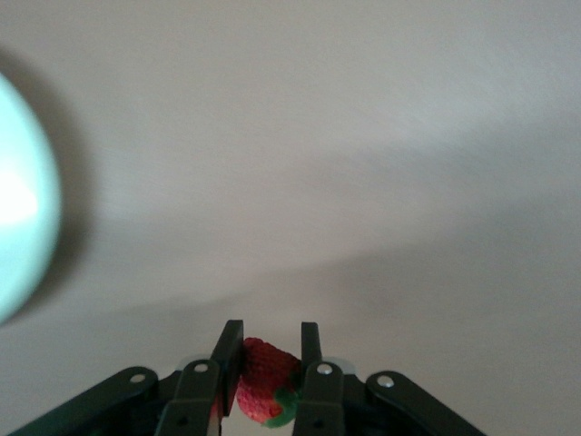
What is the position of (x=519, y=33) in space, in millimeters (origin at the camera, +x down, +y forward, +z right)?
(-129, 239, 155)

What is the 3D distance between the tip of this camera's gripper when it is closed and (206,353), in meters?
0.103

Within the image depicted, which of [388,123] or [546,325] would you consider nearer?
[388,123]

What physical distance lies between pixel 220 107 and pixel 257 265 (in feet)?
0.357

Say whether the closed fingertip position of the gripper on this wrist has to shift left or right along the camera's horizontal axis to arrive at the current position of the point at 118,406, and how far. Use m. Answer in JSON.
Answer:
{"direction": "left", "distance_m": 0.039}

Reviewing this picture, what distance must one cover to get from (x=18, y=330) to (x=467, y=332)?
0.319 metres

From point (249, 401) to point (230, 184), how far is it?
0.139 m

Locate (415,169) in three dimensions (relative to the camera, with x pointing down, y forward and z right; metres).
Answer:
(-0.037, 0.245, 0.085)

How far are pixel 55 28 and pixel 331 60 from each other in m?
0.176

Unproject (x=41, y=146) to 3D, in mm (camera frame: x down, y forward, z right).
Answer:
(-44, 204, -148)

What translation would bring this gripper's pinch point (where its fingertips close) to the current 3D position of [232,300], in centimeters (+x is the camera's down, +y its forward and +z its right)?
(-0.7, 8.2, -3.2)

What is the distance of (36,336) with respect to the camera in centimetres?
24.0

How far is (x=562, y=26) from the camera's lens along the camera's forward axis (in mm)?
240

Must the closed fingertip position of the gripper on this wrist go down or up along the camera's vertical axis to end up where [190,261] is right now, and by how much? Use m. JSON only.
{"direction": "up", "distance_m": 0.035}

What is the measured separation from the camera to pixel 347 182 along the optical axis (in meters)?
0.242

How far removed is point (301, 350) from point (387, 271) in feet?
0.442

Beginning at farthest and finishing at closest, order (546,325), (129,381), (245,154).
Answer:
(546,325), (245,154), (129,381)

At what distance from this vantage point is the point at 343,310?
252 millimetres

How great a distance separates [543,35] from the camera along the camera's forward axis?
0.240 metres

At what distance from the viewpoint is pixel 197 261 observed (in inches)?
9.51

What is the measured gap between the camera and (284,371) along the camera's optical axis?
14.5 cm

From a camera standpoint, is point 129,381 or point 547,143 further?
point 547,143

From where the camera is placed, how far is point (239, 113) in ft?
0.763

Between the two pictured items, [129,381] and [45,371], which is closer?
[129,381]

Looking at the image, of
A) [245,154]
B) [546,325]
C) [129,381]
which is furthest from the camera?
[546,325]

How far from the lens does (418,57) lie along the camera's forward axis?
23.6 cm

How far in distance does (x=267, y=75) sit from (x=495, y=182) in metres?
0.176
